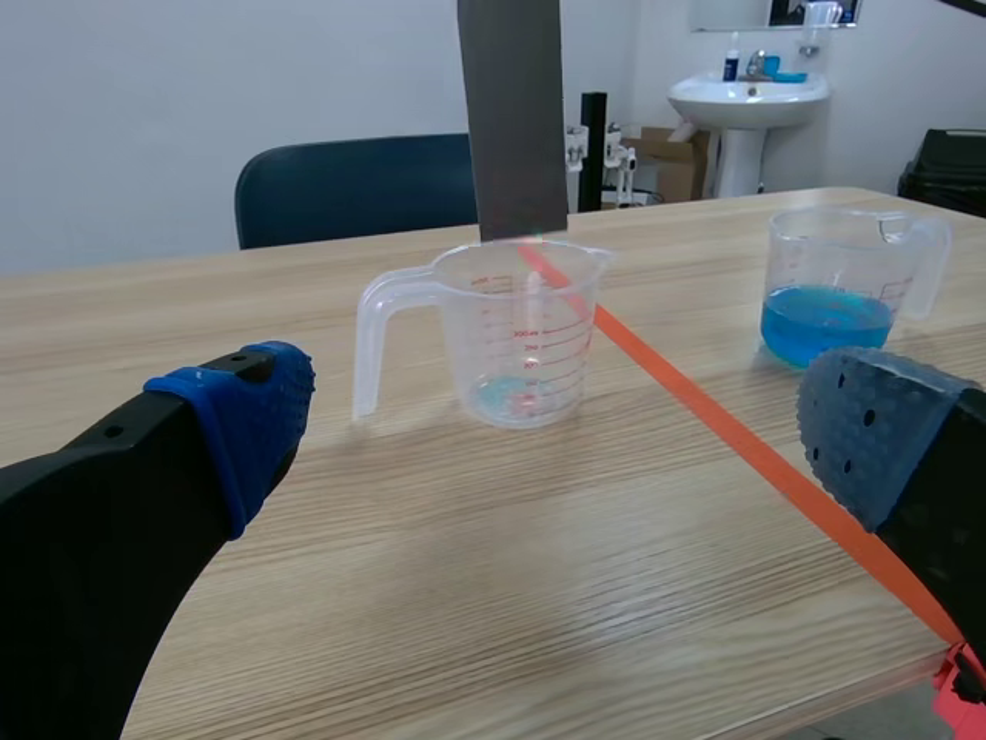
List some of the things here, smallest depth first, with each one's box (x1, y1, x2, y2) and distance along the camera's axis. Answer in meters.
- dark gray flat panel: [459, 0, 567, 240]; 0.263 m
- clear plastic measuring cup: [353, 239, 612, 429]; 0.293 m
- clear plastic measuring cup: [761, 208, 952, 367]; 0.360 m
- blue chair: [236, 134, 478, 250]; 0.803 m
- black case: [898, 130, 986, 217]; 2.017 m
- white pedestal sink: [669, 74, 830, 197]; 2.130 m
- silver faucet: [740, 49, 772, 82]; 2.354 m
- cardboard box: [622, 126, 710, 204]; 2.537 m

